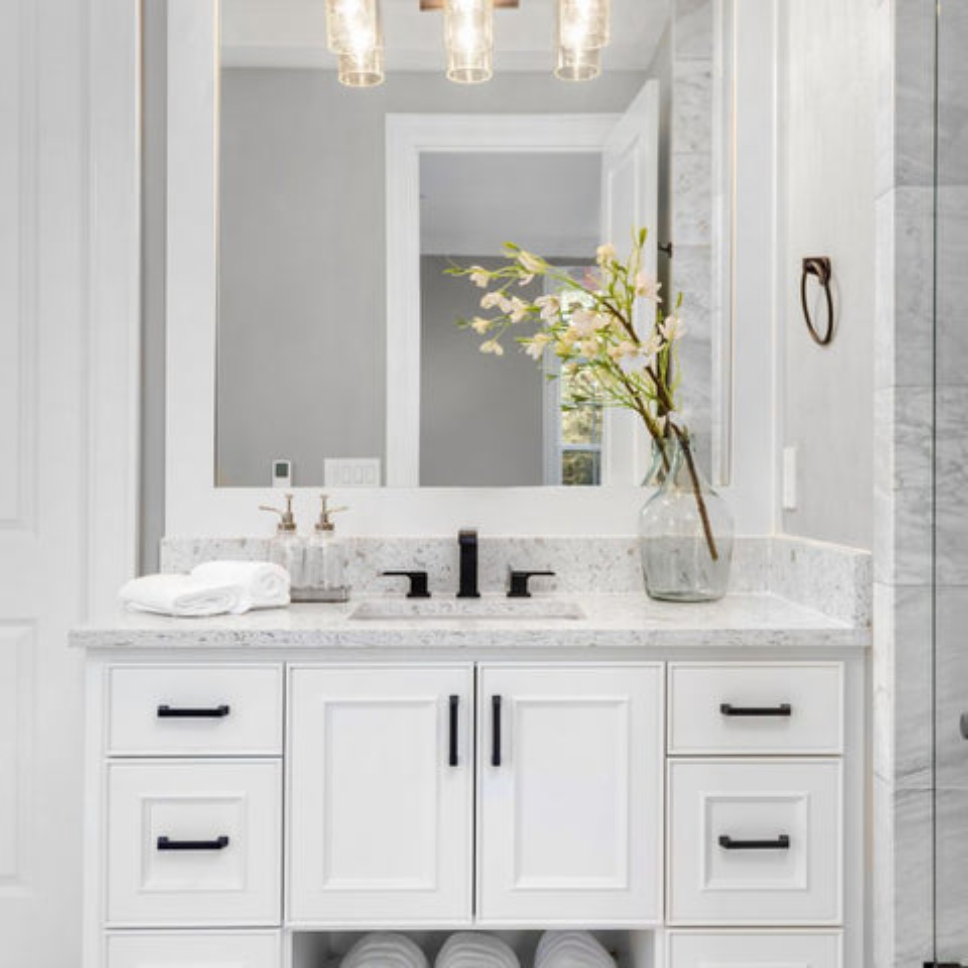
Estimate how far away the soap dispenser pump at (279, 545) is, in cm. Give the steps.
Edges: (283, 495), (301, 581)
Real size: about 18.2 cm
Size in the image = sqrt((301 - 283)^2 + (581 - 495)^2) = 88 px
Focal length: about 950 px
Distance = focal length * real size / size in the image = 950 * 18.2 / 88 = 196.5 cm
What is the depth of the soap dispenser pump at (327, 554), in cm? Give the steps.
Edges: (324, 493), (324, 602)
Real size: about 22.8 cm
Size in the image = 602 - 493 = 109 px
Distance = focal length * real size / size in the image = 950 * 22.8 / 109 = 198.7 cm
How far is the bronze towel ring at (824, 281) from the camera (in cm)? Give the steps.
Edges: (813, 256), (821, 347)
Real size: about 17.6 cm
Size in the image = sqrt((821 - 813)^2 + (347 - 256)^2) = 91 px
Distance = focal length * real size / size in the image = 950 * 17.6 / 91 = 183.7 cm
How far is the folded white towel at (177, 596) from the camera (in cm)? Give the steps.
Edges: (120, 591), (249, 600)
Real size: about 23.3 cm
Size in the image = sqrt((249 - 120)^2 + (600 - 591)^2) = 129 px
Distance = focal length * real size / size in the image = 950 * 23.3 / 129 = 171.6 cm
